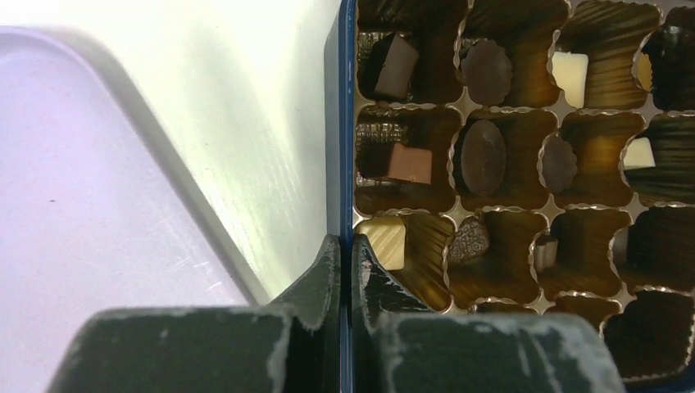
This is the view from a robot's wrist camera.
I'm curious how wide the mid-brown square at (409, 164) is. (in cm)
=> 1.3 centimeters
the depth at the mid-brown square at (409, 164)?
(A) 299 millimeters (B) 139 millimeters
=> (B) 139 millimeters
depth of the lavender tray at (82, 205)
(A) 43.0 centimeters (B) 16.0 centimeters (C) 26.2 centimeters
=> (B) 16.0 centimeters
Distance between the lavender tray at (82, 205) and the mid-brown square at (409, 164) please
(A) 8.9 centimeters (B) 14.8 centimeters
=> (B) 14.8 centimeters
